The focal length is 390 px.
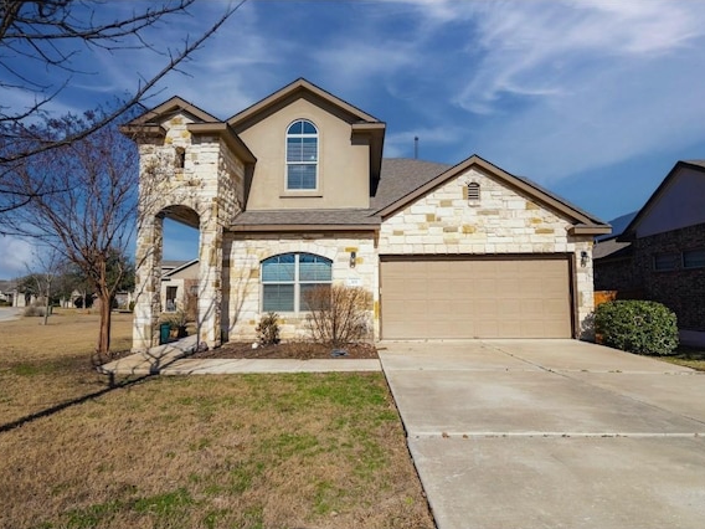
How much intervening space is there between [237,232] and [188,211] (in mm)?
1693

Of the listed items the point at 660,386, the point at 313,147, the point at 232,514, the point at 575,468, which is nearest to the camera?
the point at 232,514

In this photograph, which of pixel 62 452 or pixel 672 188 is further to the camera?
pixel 672 188

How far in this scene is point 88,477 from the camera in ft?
11.7

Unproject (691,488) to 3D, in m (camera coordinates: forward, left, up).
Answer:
(3.12, -2.80, -1.84)

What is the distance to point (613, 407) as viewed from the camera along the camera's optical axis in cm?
522

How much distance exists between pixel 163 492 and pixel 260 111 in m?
12.4

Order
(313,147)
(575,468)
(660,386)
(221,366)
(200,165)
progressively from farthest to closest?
(313,147) → (200,165) → (221,366) → (660,386) → (575,468)

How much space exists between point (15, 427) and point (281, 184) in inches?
385

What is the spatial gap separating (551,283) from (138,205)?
12.0m

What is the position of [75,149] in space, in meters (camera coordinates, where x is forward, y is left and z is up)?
(9.02, 6.29, 2.61)

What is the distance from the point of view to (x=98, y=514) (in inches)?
118

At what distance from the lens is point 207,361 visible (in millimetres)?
9051

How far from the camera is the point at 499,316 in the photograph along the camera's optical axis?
38.6 ft

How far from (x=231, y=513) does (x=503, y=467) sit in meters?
2.37

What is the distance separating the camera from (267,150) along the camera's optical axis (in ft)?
43.9

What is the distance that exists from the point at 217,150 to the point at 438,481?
402 inches

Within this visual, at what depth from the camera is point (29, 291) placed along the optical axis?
2205 inches

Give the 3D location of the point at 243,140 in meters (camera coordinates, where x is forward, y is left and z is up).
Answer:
(13.48, 3.72, 4.25)

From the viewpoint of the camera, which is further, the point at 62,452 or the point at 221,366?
the point at 221,366

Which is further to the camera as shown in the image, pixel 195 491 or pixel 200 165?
pixel 200 165

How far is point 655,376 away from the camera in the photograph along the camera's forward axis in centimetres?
716

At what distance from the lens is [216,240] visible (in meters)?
10.7
